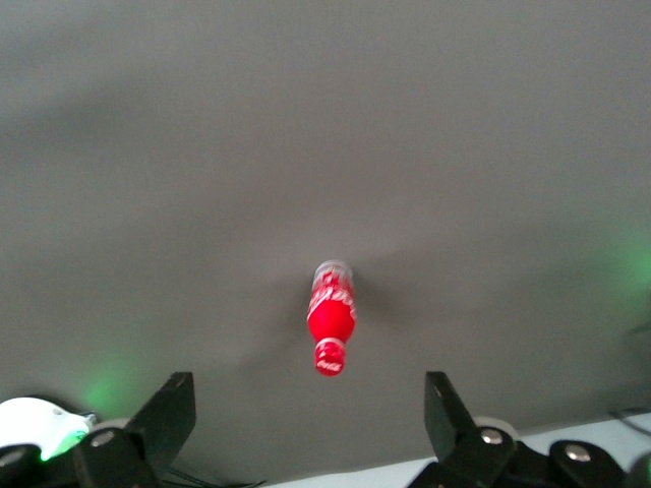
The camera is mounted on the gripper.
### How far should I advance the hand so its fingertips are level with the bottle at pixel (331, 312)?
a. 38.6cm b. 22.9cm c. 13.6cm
b.

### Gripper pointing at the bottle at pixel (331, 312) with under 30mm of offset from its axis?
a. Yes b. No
b.

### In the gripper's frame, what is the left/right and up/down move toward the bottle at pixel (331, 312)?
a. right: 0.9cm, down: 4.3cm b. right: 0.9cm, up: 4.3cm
a.

